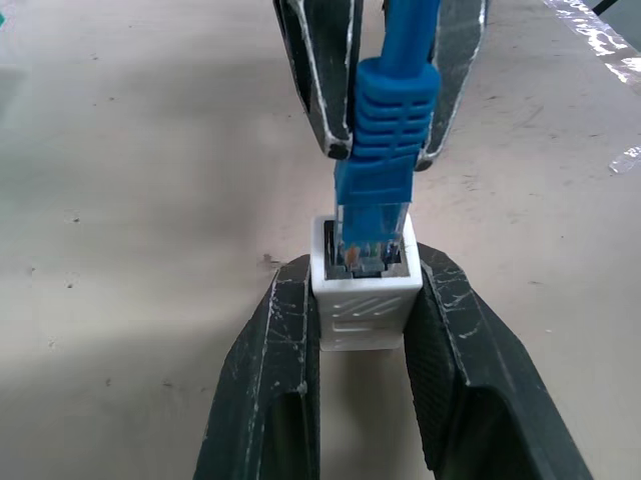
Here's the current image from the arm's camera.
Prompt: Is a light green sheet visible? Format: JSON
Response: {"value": false}

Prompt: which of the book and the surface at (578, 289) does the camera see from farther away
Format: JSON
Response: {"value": null}

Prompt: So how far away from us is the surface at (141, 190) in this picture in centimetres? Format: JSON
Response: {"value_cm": 12.3}

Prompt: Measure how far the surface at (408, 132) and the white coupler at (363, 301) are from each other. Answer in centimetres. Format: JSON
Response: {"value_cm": 3.6}

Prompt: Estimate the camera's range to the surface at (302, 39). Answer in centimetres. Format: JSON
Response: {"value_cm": 6.1}

